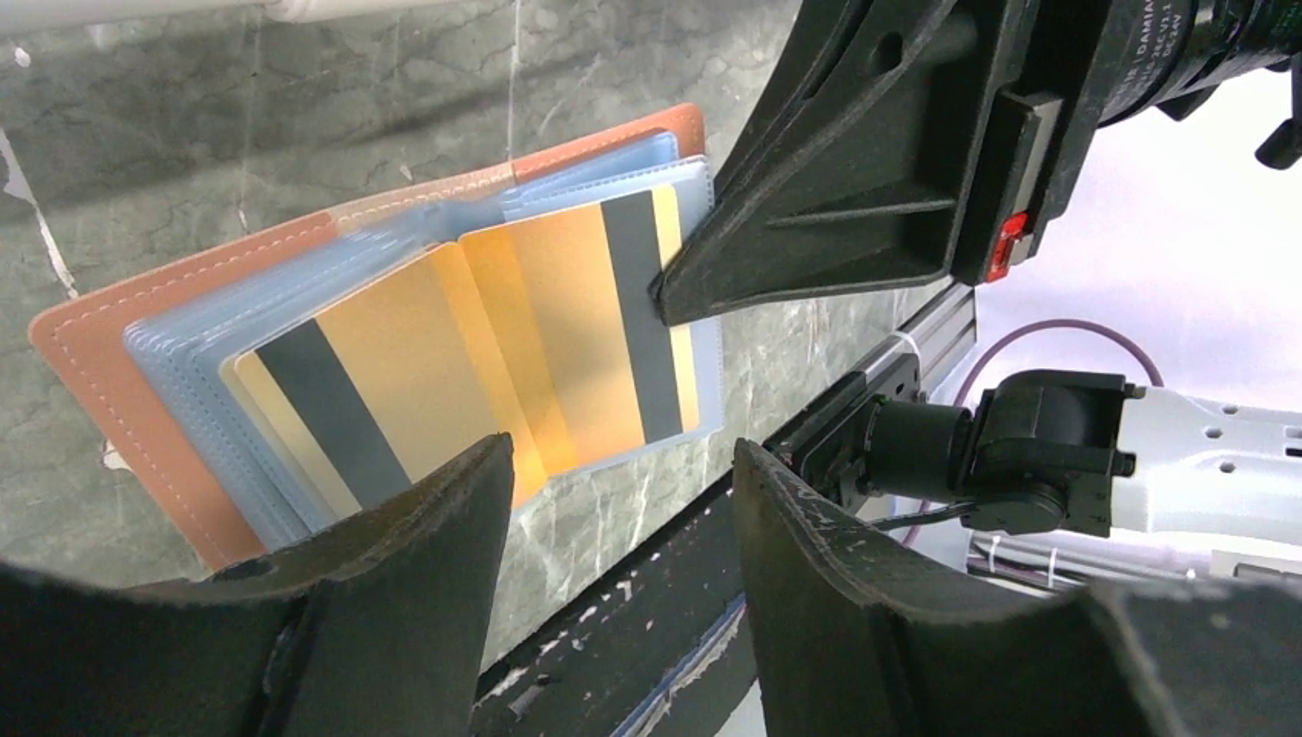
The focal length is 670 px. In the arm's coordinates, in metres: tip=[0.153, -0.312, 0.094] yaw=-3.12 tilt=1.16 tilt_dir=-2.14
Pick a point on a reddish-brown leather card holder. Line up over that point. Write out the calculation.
Reddish-brown leather card holder: pixel (99, 363)
Going straight down, the gripper lands at: (417, 425)
Error right in the picture ≈ -0.081 m
Error up in the picture ≈ 0.019 m
Picture right, in the arm's axes = (cos(yaw), sin(yaw)) = (cos(-3.12), sin(-3.12)) = (-1.000, -0.022)
Picture up, in the arm's axes = (-sin(yaw), cos(yaw)) = (0.022, -1.000)
Move = error right × picture right + error up × picture up = -0.081 × (-1.000, -0.022) + 0.019 × (0.022, -1.000) = (0.081, -0.017) m
Target = tip + move = (0.153, -0.312) + (0.081, -0.017) = (0.234, -0.329) m
Length of the move = √(0.081² + (-0.017)²) = 0.083 m
Lined up to begin with (within 0.02 m)? 0.083 ≥ 0.02, so no
